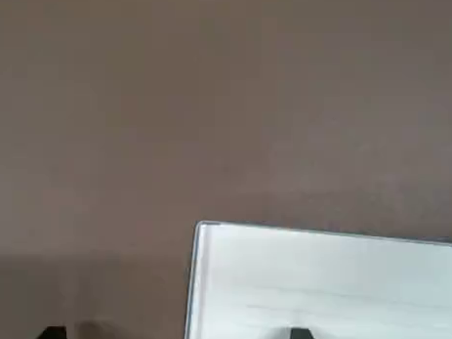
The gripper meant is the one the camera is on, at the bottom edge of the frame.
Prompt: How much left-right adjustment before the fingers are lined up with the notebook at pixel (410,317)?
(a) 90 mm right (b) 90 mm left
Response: a

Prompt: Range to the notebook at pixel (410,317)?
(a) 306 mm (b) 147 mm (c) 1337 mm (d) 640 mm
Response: b

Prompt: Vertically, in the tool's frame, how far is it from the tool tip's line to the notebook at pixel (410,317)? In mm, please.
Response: 10 mm up

